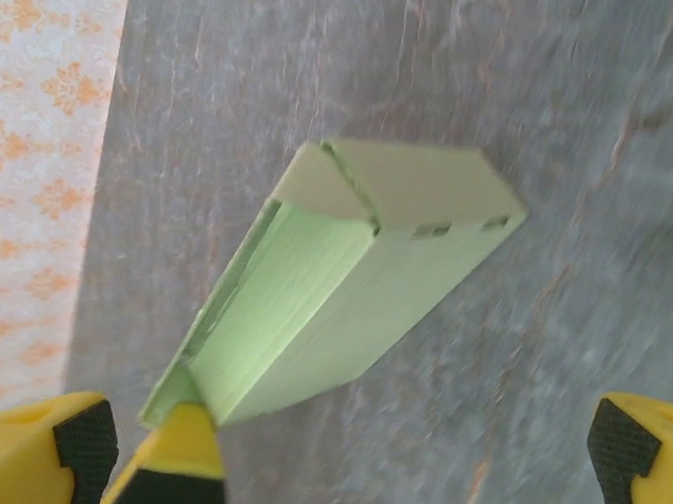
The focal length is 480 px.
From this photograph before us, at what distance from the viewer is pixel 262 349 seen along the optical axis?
0.20m

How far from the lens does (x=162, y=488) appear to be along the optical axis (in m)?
0.20

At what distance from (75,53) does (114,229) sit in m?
0.19

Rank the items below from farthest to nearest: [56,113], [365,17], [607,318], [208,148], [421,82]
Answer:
[56,113], [208,148], [365,17], [421,82], [607,318]

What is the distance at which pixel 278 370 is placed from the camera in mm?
205

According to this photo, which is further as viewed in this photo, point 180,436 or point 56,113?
point 56,113

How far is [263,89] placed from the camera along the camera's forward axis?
1.097 feet

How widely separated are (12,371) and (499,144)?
78.3 centimetres

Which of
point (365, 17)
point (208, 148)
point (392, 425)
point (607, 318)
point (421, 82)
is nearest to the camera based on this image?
point (607, 318)

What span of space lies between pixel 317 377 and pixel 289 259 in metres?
0.10

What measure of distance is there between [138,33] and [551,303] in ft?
1.48

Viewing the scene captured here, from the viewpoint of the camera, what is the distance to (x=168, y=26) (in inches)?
16.54

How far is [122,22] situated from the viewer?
0.49m

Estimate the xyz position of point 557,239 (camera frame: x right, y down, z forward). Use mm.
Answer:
(96, -6, 204)

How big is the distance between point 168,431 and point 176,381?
23mm

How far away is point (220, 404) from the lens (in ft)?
0.73

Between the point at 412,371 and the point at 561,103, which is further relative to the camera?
the point at 412,371

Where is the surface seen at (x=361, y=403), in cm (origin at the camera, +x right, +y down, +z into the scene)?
(1.6, 9.4, 30.1)

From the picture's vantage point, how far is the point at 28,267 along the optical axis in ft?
2.03

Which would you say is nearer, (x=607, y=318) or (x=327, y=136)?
(x=607, y=318)

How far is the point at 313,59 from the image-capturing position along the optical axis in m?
0.30

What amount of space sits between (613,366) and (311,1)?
0.26 metres

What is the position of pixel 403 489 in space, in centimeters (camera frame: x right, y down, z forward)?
(3.9, 14.0, 28.4)
